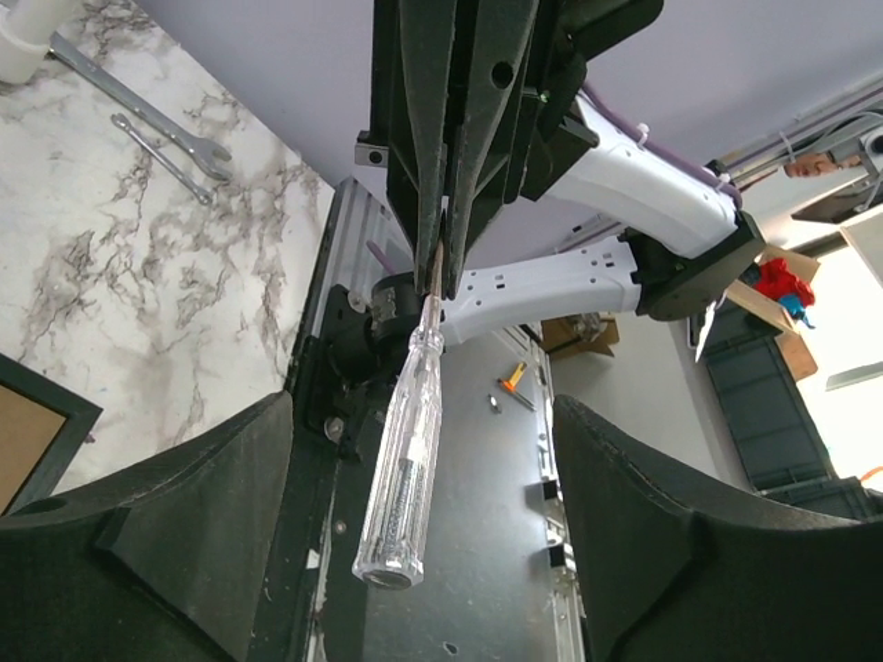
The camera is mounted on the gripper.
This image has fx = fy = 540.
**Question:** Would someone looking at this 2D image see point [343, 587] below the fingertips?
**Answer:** Yes

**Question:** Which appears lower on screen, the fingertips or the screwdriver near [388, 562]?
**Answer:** The screwdriver near [388, 562]

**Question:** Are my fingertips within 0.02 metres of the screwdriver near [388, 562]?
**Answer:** No

